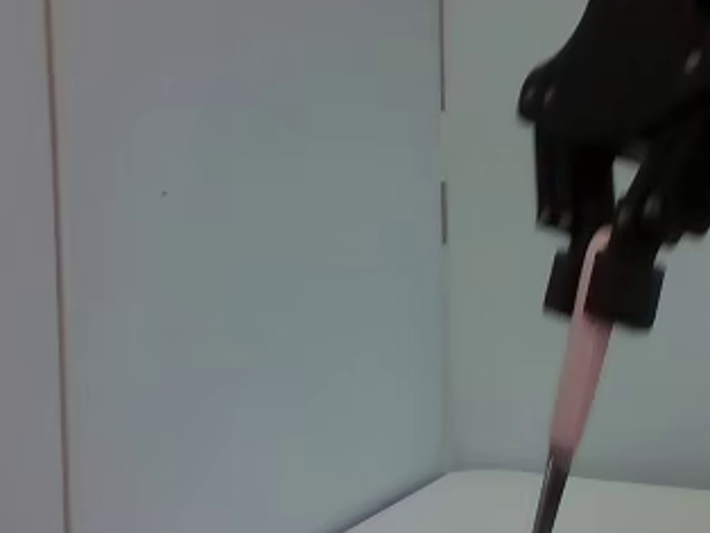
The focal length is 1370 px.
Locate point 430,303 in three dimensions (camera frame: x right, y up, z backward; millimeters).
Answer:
(53, -26, -966)

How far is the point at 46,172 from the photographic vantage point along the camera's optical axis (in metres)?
0.597

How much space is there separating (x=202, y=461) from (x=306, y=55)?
243 mm

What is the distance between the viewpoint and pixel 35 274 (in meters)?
0.593

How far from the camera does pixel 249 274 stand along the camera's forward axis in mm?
745

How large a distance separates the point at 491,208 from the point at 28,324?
451 mm

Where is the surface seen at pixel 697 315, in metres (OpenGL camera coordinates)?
(0.231, -0.033, -0.917)

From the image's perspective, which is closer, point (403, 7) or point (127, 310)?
point (127, 310)

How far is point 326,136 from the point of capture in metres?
0.820

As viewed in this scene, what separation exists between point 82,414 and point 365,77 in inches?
12.99

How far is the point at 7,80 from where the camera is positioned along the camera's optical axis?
1.888 feet

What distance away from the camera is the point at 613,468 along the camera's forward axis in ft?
3.125

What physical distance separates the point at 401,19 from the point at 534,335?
24.0 centimetres

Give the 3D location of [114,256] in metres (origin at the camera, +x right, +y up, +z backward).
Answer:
(-0.110, 0.005, -0.641)

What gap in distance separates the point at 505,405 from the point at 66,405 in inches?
17.20

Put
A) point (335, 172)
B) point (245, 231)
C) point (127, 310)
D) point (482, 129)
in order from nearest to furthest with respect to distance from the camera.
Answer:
1. point (127, 310)
2. point (245, 231)
3. point (335, 172)
4. point (482, 129)

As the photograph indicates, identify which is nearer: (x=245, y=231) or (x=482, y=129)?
(x=245, y=231)

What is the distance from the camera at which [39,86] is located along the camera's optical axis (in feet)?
1.944

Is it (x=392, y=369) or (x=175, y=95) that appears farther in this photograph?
(x=392, y=369)

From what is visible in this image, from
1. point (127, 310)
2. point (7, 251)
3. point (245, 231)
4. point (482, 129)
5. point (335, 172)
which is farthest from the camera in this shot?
point (482, 129)

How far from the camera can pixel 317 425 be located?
82.0cm

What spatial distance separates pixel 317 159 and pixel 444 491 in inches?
10.38

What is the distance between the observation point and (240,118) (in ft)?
2.409
